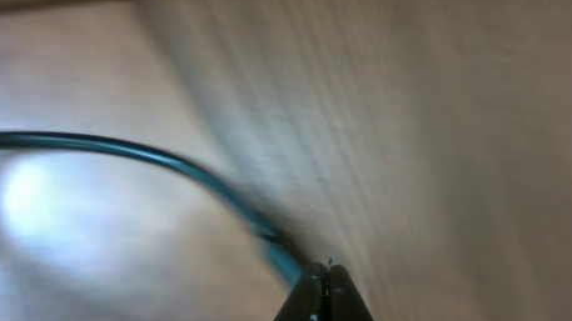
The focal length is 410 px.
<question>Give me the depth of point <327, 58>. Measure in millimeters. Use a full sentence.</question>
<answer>Point <327, 58> sits 160 mm from the camera.</answer>
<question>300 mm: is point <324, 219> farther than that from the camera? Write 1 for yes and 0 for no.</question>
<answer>0</answer>
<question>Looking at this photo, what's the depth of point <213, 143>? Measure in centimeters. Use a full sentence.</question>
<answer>Point <213, 143> lies at roughly 15.1 cm from the camera.</answer>
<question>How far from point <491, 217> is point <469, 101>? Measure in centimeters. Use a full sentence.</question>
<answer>The Euclidean distance from point <469, 101> to point <491, 217> measures 4.9 cm.</answer>
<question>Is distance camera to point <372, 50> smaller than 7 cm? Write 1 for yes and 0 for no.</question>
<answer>0</answer>
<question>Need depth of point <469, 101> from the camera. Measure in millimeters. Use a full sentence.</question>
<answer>Point <469, 101> is at a depth of 163 mm.</answer>
